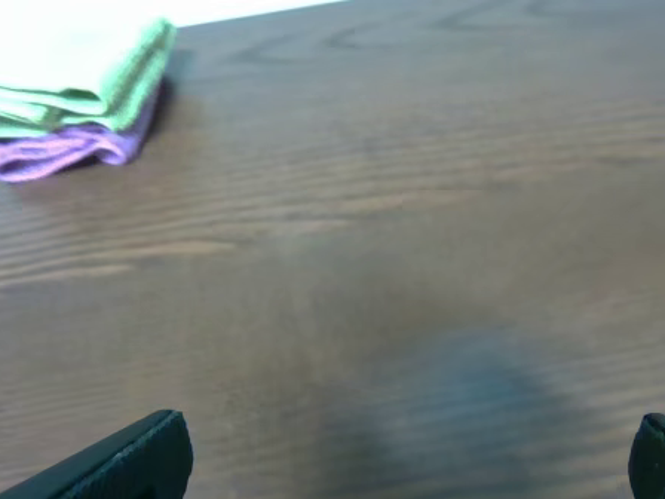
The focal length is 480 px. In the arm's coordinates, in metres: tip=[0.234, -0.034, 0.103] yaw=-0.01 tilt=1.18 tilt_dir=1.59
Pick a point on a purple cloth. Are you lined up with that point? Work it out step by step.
Purple cloth: at (27, 158)
Spot straight below the gripper: below the picture
Offset right in the picture ≈ -0.277 m
Offset up in the picture ≈ 0.246 m
Picture right, in the arm's axes = (cos(yaw), sin(yaw)) = (cos(-0.01), sin(-0.01)) = (1.000, -0.010)
Picture up, in the arm's axes = (-sin(yaw), cos(yaw)) = (0.010, 1.000)
Move = offset right × picture right + offset up × picture up = -0.277 × (1.000, -0.010) + 0.246 × (0.010, 1.000) = (-0.275, 0.249) m
Target = tip + move = (0.234, -0.034) + (-0.275, 0.249) = (-0.041, 0.215) m
Length of the move = √((-0.275)² + 0.249²) = 0.371 m
Lined up (within 0.02 m)? 0.371 ≥ 0.02, so no
